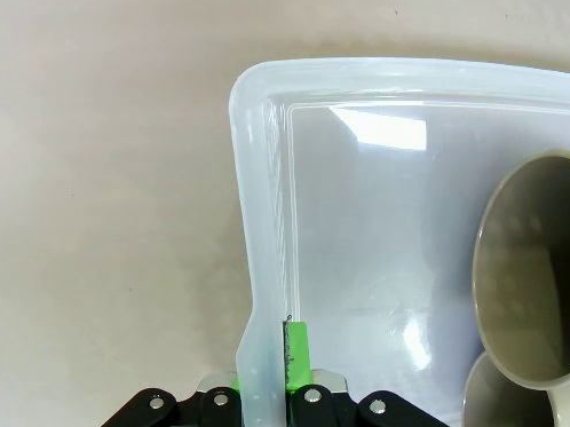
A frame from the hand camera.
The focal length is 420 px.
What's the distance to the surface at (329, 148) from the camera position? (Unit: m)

around 0.163 m

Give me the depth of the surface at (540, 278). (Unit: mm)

around 169 mm

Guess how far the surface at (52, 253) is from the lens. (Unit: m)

around 0.182 m

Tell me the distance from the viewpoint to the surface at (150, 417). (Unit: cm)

around 9.5 cm

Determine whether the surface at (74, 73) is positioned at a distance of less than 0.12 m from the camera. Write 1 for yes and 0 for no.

0

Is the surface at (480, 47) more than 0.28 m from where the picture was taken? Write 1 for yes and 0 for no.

0

